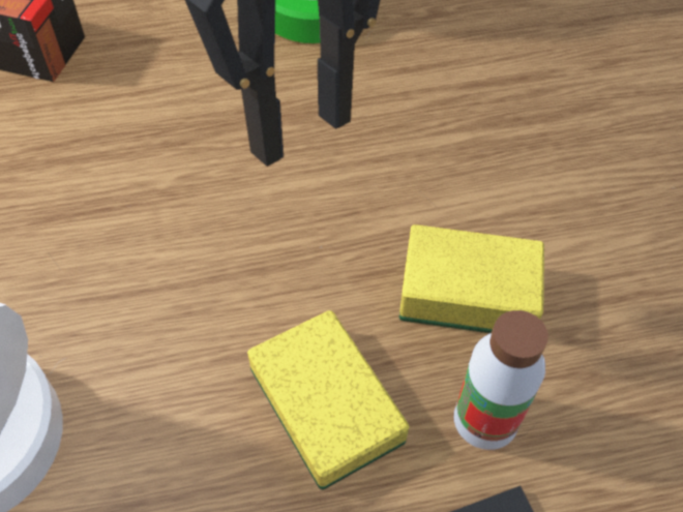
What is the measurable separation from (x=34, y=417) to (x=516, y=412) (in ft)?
0.967

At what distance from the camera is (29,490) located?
50.1 cm

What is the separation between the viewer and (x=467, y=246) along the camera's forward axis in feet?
1.891

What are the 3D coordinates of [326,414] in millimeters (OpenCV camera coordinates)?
(-9, 100, 512)

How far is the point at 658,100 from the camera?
2.345 ft

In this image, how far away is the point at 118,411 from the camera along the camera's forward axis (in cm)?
54.0

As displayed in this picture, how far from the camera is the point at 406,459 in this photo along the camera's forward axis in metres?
0.524

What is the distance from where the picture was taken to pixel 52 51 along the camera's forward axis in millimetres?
701

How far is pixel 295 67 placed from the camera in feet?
2.401

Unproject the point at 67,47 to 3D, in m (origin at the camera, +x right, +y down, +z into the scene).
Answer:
(-0.244, -0.186, 0.724)

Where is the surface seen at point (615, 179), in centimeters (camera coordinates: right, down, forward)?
(22.4, -6.3, 66.2)

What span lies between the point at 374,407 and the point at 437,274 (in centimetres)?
10.6

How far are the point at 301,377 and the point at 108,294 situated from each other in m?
0.167

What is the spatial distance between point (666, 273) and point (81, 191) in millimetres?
459

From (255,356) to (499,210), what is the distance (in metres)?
0.235

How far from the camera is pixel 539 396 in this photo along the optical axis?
1.806 ft

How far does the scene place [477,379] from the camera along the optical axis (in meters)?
0.469

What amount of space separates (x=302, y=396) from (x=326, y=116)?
7.08 inches
